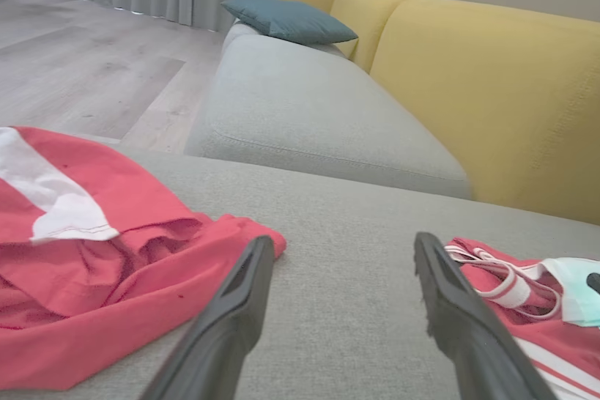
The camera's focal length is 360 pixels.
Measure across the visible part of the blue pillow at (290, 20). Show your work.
True size ≈ 65.7 cm
Opposite edges: (222, 3), (357, 38)
Size in the image = √((357 - 222)² + (38 - 3)²) = 139 px
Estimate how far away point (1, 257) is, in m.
0.183
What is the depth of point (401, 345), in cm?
24.6
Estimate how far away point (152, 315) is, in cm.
19.7
